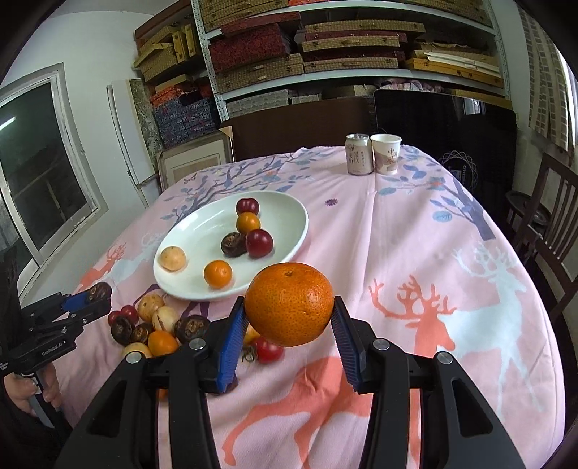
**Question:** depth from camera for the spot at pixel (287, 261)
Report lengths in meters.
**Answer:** 0.258 meters

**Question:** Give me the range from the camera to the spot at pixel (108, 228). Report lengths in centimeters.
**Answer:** 107.4 centimeters

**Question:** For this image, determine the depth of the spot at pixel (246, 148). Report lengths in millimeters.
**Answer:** 1263 millimeters

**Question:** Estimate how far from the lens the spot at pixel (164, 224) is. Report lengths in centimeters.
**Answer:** 48.5 centimeters

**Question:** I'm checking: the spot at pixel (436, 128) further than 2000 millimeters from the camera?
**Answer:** no

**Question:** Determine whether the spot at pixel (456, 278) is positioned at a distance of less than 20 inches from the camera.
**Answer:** yes

